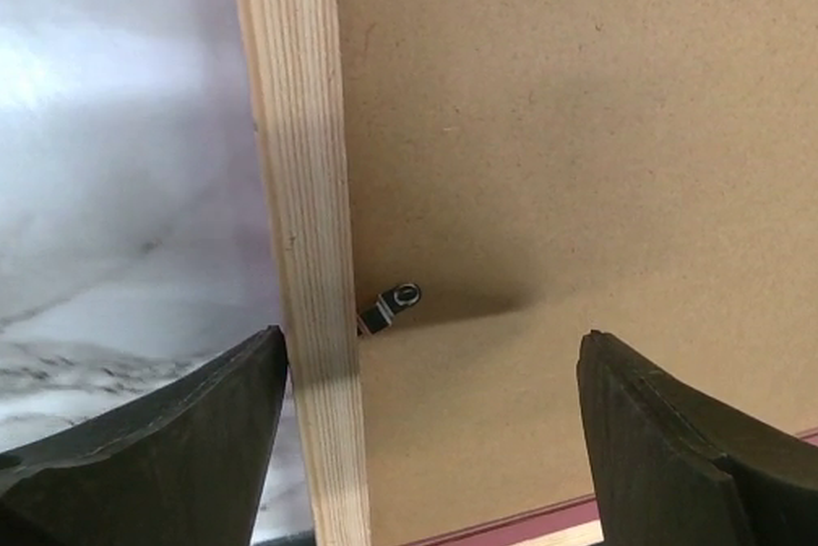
What's the forward offset of the small metal clip at 404,296 from the fingertips along the tool axis (inches)? -> 0.5 inches
The small metal clip at 404,296 sideways from the fingers: how far (inches)? -> left: 0.3 inches
